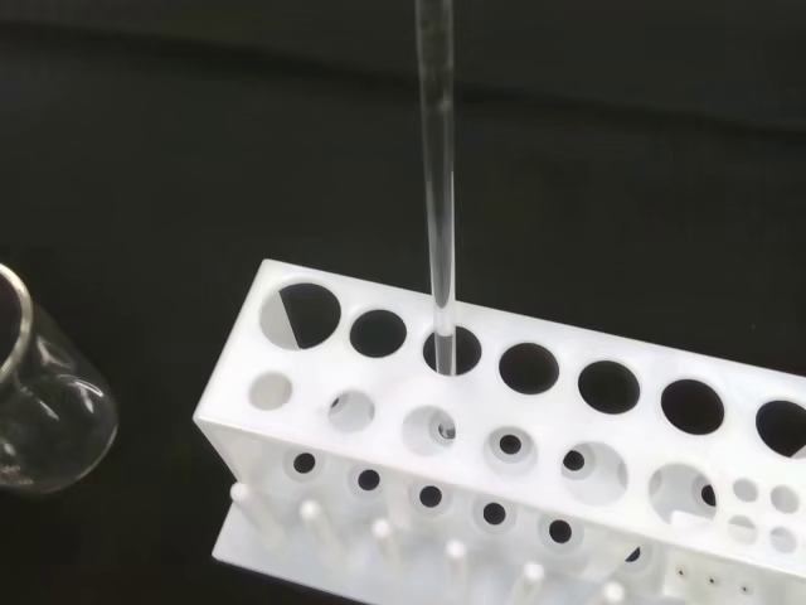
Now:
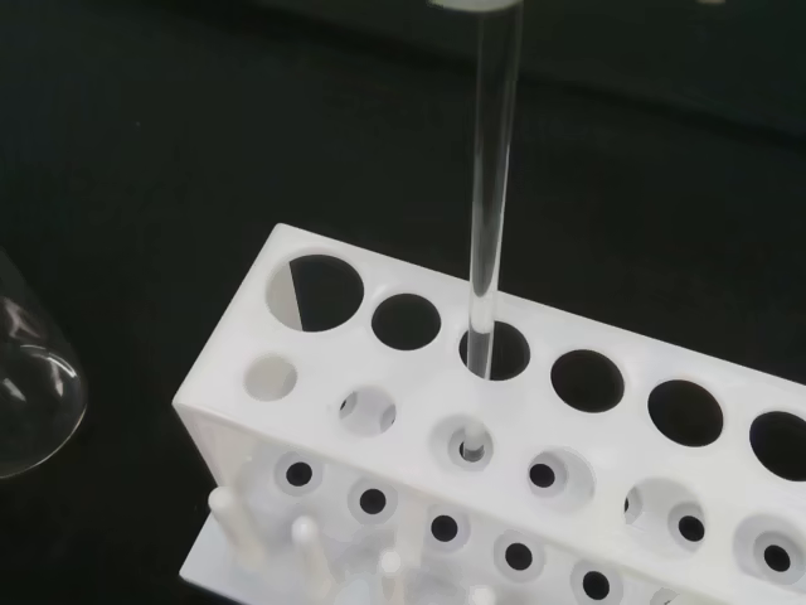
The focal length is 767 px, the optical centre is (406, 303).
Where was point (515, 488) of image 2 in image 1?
[475, 461]
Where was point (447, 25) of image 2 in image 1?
[400, 43]
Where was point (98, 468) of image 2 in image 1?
[133, 474]
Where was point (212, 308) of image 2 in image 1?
[214, 326]
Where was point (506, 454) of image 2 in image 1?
[467, 434]
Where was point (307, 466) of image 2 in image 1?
[311, 456]
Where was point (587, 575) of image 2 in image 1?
[552, 523]
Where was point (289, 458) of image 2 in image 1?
[294, 450]
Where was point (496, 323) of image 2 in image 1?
[457, 327]
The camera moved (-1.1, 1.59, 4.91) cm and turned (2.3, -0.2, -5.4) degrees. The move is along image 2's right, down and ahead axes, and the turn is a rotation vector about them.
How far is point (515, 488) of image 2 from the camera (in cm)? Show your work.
Same point in image 1: (475, 461)
Lens distortion: small
With the camera's turn undone = (475, 461) rotated by (-2.3, 0.2, 5.4) degrees = (462, 499)
Shift in x = 462 - 515 = -53 px
Pixels from centre = 462 - 406 = 56 px
Depth = (focal length * move right - pixels from centre * move ahead) / shift = (767 * (-1.1) - 56 * 4.91) / (-53) = (-843.7 - 274.96) / (-53) = -1118.66 / (-53) = 21.1 cm
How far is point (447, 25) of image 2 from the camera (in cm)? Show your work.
Same point in image 1: (400, 43)
Lens distortion: small
With the camera's turn undone = (400, 43) rotated by (-2.3, 0.2, 5.4) degrees = (425, 78)
Shift in y = 78 - 25 = 53 px
Pixels from centre = 78 - 303 = -225 px
Depth = (focal length * move down - pixels from centre * move ahead) / shift = (767 * 1.59 - (-225) * 4.91) / 53 = (1219.53 - (-1104.75)) / 53 = 2324.28 / 53 = 43.9 cm
